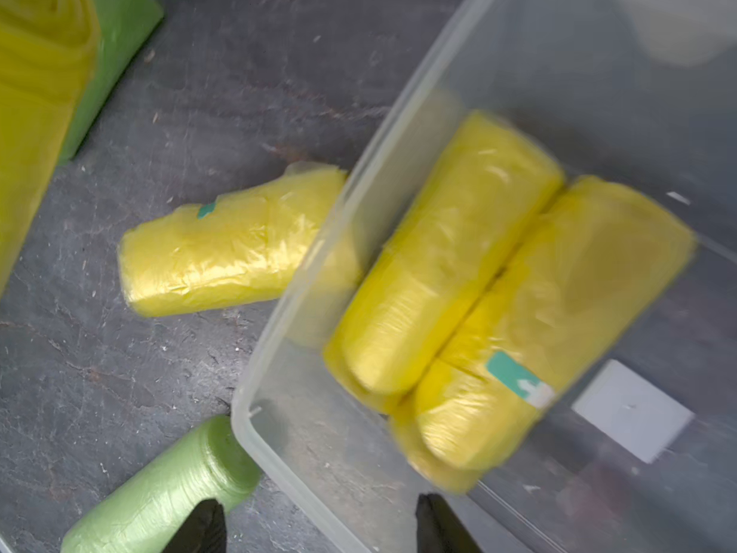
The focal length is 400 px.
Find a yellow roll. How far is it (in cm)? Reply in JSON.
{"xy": [494, 180], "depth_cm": 16.9}
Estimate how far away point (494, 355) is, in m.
0.17
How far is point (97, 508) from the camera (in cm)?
25.9
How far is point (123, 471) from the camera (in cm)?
29.8
